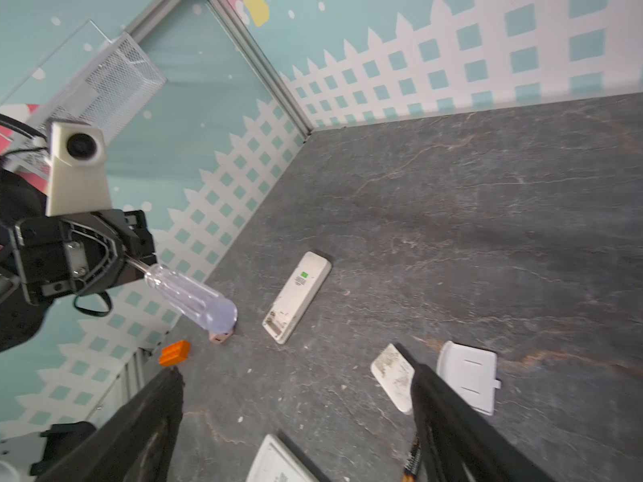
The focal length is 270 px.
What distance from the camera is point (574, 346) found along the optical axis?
24.2 centimetres

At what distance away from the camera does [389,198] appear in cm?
44.4

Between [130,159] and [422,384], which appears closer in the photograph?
[422,384]

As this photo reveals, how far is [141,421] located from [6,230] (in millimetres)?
319

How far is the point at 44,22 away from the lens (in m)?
0.429

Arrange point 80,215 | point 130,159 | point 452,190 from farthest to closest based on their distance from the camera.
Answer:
point 130,159 > point 452,190 > point 80,215

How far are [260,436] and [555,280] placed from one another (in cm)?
36.3

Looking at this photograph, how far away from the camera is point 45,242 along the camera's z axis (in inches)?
7.96

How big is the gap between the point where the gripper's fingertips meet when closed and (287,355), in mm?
318

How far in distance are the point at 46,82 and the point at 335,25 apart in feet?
1.811

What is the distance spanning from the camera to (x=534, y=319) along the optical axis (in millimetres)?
264

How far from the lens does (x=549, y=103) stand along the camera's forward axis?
37.4 centimetres

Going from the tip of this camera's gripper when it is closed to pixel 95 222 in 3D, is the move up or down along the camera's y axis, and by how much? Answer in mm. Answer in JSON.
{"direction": "up", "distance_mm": 61}

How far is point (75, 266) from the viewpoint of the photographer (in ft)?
0.676

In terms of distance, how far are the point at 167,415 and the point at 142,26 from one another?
0.703 m

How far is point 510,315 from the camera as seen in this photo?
27.6cm

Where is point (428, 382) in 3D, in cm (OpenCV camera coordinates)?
(3.3, 4.1, 8.9)

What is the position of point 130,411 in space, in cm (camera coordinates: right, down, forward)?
(-5.0, 4.2, 6.8)

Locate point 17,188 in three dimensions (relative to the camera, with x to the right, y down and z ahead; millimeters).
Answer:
(-301, -48, 239)

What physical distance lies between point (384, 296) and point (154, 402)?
311 mm

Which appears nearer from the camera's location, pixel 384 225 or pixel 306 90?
pixel 384 225

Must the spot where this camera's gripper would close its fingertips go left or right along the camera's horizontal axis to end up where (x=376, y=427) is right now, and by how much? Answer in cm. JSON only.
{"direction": "right", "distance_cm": 6.3}

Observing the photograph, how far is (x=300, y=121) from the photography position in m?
0.785

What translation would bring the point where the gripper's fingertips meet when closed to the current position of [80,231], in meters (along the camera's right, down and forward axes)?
(-0.185, -0.054, 0.106)

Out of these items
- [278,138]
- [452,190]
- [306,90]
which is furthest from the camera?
[278,138]

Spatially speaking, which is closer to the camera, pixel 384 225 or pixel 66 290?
pixel 66 290

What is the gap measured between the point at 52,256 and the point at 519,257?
43.5 centimetres
